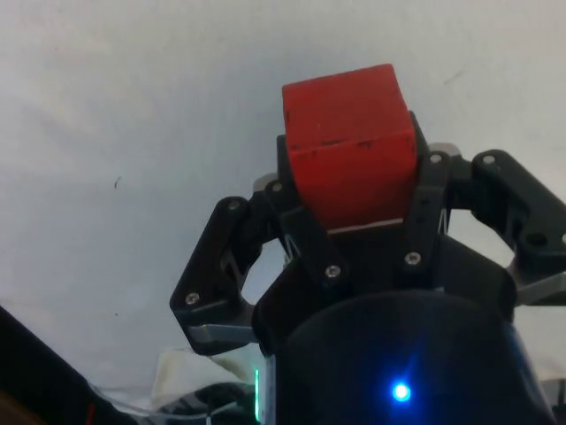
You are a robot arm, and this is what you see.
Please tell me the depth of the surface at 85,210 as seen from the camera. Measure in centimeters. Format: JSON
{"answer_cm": 51.9}
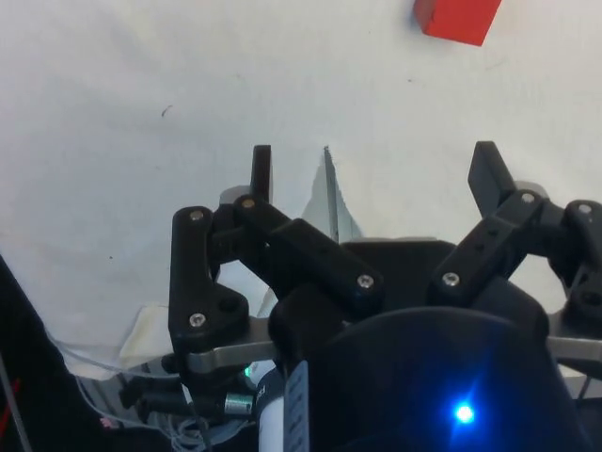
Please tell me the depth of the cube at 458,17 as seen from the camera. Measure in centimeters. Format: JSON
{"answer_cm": 43.0}
